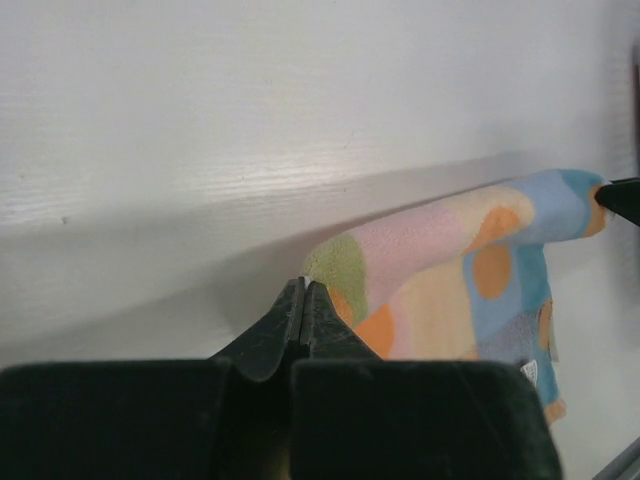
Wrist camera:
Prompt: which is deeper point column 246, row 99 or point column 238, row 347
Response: Point column 246, row 99

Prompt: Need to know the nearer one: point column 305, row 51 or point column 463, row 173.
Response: Point column 305, row 51

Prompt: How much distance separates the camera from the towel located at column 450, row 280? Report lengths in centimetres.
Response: 26.3 centimeters

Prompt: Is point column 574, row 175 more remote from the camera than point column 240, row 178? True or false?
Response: True

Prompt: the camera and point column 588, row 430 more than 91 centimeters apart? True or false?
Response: False

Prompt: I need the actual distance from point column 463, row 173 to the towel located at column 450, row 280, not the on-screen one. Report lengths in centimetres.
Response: 7.9 centimeters

